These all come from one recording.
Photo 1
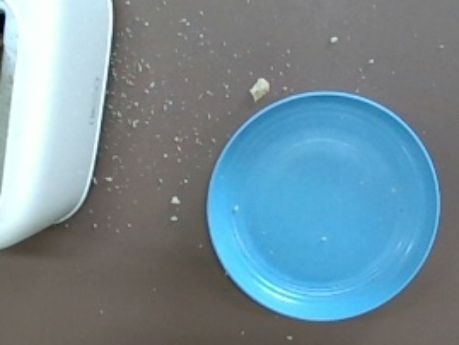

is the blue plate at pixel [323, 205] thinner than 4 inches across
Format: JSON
{"answer": false}
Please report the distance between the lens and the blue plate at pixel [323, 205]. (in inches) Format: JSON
{"answer_in": 22.9}
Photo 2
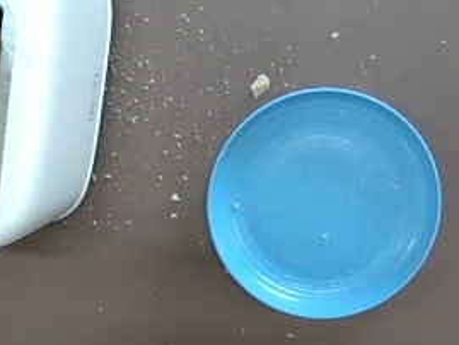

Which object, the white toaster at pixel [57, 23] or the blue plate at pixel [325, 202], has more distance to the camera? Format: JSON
{"answer": "blue plate"}
